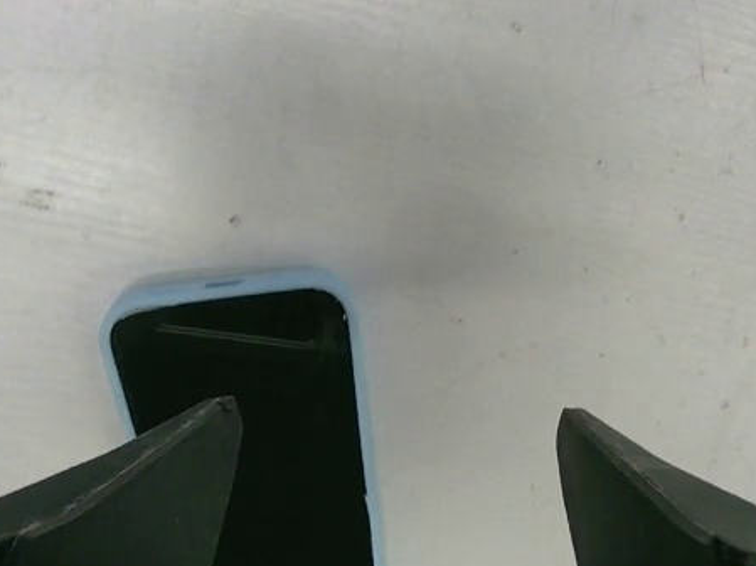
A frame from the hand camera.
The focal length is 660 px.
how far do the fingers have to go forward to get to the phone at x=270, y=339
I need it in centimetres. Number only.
5.0
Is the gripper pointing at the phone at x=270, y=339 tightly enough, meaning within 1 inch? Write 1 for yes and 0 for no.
0
